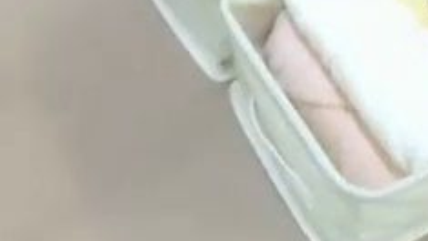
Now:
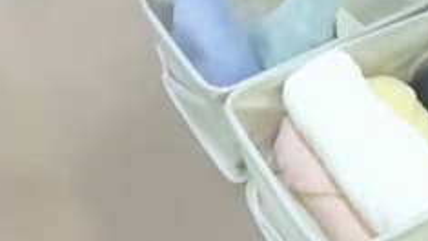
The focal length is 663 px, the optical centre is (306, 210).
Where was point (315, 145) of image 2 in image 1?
[324, 51]
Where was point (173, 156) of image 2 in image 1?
[144, 47]
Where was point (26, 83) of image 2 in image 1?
out of view
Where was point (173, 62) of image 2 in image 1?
out of view
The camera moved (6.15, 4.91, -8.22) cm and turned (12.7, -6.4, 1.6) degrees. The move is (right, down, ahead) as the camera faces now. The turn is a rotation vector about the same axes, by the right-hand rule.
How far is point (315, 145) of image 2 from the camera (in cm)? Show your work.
Same point in image 1: (324, 51)
Lens distortion: small
Corrected for the turn = (324, 51) rotated by (-12.7, 6.4, -1.6) degrees = (395, 199)
Disparity in x = 395 - 315 = 80 px
Pixels from centre = 395 - 306 = 89 px
Depth = (focal length * move right - pixels from centre * move ahead) / disparity = (663 * 6.15 - 89 * (-8.22)) / 80 = (4077.45 - (-731.58)) / 80 = 4809.03 / 80 = 60.1 cm
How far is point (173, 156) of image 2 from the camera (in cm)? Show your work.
Same point in image 1: (144, 47)
Lens distortion: too large to triangulate
Depth ~ 76.0 cm
